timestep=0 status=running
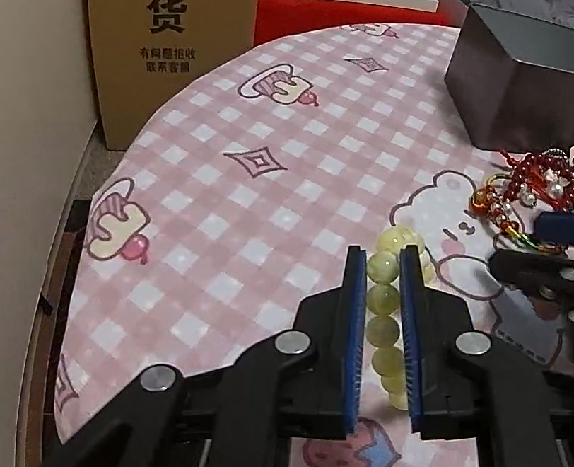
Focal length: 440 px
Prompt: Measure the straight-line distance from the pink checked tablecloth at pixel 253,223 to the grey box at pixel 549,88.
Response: approx. 0.192 m

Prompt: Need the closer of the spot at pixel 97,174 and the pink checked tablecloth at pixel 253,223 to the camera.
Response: the pink checked tablecloth at pixel 253,223

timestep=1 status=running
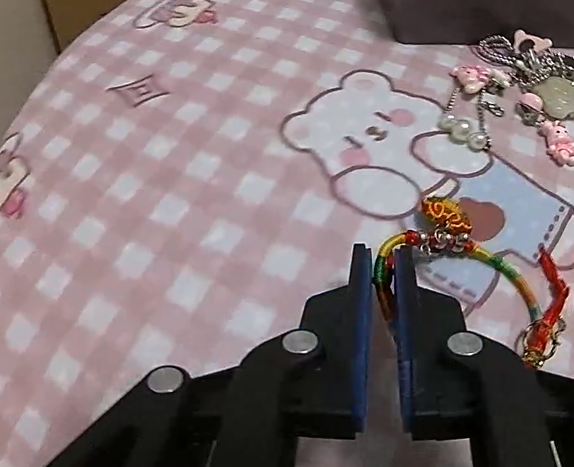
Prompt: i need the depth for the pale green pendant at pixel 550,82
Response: approx. 0.189 m

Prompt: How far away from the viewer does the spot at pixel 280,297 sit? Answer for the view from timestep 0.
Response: approx. 0.183 m

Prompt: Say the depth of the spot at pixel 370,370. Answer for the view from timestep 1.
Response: approx. 0.128 m

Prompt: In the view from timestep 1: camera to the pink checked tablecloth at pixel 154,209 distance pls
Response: approx. 0.163 m

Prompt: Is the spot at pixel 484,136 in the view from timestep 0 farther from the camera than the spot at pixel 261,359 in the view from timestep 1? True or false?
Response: true

